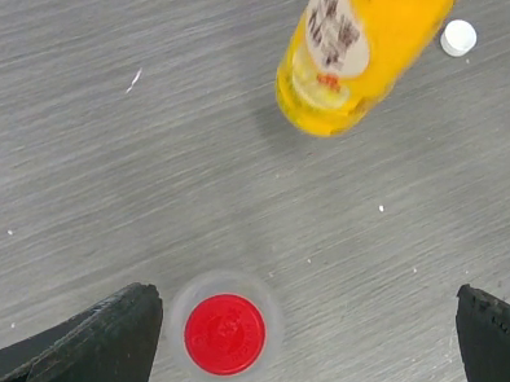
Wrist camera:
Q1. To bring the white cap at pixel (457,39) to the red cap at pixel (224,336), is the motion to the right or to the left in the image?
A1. Left.

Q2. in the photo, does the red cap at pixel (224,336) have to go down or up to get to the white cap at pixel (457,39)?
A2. Up.

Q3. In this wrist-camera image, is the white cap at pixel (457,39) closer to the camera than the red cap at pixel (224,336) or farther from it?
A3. Farther.

